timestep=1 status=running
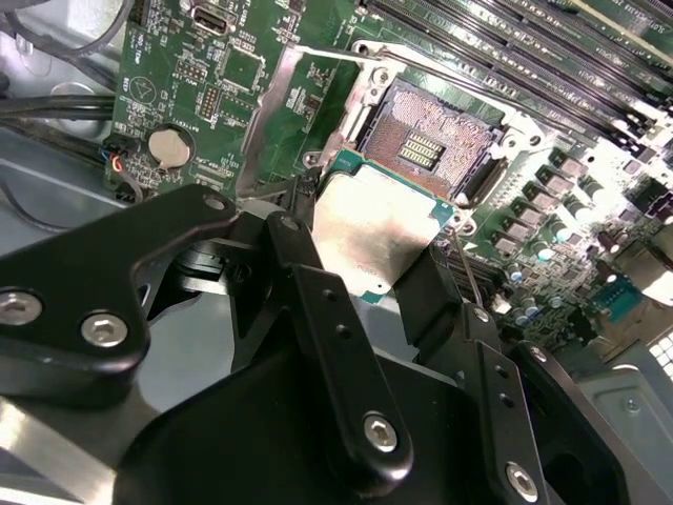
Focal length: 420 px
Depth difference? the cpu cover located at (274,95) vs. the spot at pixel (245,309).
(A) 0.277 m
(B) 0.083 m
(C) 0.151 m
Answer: (B)
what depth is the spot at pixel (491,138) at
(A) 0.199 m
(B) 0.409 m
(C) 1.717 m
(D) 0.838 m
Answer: (A)
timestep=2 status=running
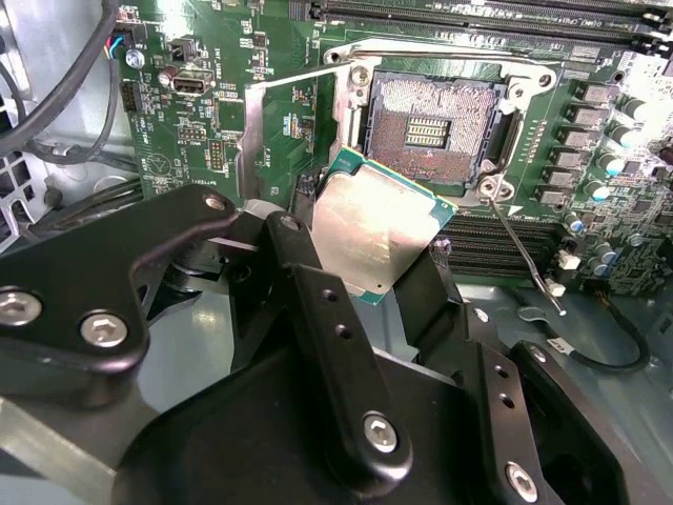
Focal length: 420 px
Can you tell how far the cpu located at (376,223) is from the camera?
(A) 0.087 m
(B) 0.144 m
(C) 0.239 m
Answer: (B)
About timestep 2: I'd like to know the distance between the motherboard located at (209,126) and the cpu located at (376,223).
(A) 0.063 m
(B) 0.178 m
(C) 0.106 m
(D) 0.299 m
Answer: (C)
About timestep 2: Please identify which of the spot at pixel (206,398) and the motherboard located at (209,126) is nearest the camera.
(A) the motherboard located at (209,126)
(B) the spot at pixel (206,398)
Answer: (B)
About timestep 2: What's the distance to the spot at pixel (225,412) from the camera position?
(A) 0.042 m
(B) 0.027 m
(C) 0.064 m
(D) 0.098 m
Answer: (C)
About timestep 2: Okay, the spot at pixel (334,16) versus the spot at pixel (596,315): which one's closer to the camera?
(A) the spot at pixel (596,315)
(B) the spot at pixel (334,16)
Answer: (B)
